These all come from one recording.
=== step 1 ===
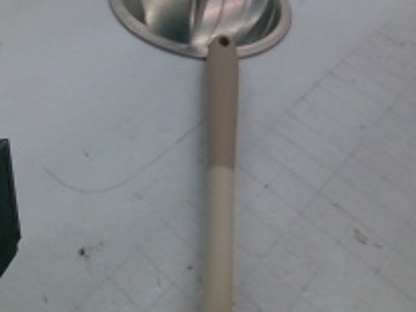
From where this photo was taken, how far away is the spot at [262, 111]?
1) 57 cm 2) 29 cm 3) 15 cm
2
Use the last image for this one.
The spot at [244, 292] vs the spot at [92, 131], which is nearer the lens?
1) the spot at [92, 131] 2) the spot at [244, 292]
2
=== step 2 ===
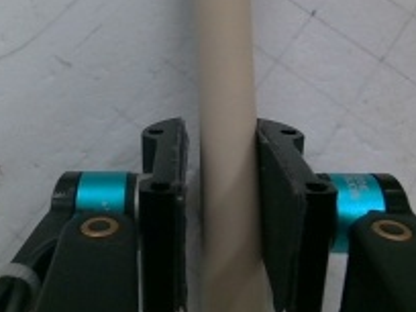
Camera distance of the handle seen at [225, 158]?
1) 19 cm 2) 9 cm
2
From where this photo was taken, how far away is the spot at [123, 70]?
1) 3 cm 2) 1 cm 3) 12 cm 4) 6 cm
3
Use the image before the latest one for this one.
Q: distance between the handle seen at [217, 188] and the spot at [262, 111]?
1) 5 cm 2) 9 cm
2
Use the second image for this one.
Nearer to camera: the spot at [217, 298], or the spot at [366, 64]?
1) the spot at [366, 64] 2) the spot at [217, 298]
2
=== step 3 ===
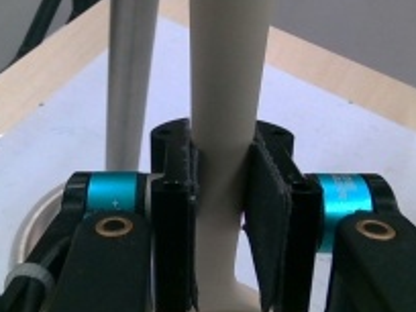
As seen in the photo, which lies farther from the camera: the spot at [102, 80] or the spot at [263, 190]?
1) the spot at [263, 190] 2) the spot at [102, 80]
2
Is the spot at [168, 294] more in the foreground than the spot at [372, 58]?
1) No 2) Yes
2
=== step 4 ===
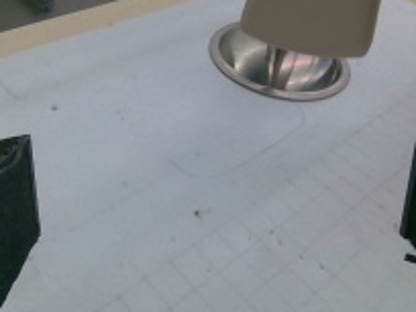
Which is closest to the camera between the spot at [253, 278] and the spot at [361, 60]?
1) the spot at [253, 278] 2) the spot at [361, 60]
1
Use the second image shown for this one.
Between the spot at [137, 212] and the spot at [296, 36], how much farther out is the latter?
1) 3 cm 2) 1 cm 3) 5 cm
3
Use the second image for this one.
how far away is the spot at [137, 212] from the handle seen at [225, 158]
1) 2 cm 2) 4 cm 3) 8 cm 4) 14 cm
1
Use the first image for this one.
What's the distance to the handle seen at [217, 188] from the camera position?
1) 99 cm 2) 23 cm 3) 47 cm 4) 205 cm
2
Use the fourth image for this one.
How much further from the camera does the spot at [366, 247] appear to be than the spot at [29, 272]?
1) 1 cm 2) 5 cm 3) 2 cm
2
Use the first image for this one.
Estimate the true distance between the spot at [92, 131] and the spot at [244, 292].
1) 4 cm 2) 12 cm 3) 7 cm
2
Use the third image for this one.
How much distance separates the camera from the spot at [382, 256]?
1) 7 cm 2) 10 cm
1
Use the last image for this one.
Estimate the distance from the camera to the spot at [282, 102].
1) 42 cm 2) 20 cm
1
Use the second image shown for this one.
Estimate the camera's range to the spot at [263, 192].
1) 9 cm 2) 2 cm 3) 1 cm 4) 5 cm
1
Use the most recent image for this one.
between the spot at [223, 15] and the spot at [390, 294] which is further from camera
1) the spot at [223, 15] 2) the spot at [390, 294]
1
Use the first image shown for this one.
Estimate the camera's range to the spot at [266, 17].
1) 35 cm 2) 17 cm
1
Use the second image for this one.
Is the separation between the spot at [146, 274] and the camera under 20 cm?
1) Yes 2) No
1
